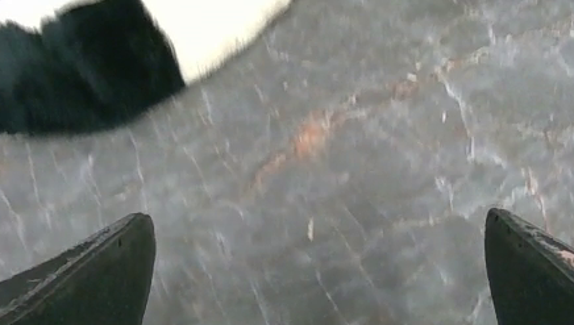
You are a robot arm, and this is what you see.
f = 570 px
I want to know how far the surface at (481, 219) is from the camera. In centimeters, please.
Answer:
I'd estimate 19.9 centimeters.
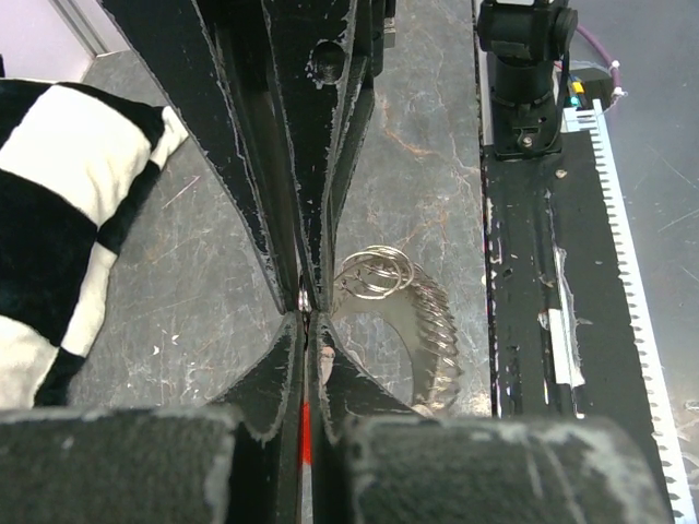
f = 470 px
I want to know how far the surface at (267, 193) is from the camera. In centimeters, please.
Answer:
I'd estimate 12.0 centimeters.
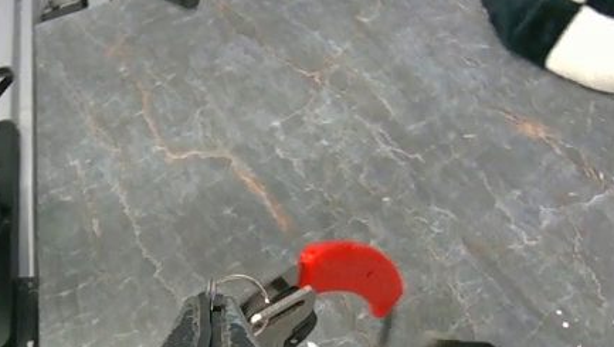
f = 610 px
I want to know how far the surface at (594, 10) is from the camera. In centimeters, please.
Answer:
I'd estimate 42.0 centimeters.
